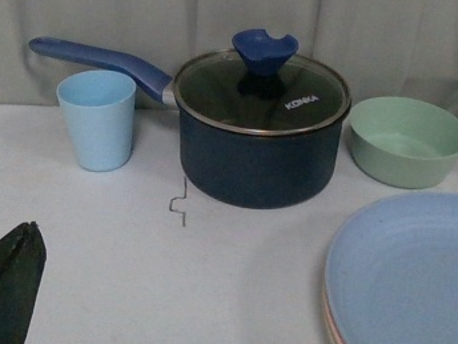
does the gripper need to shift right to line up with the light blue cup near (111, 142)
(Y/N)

N

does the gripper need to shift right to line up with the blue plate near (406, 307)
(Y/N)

Y

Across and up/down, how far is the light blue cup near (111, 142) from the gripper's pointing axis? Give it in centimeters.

9.6 cm left, 21.2 cm down

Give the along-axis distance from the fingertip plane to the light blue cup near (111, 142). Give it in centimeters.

36.0 cm

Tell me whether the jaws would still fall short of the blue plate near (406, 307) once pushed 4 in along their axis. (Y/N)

Y

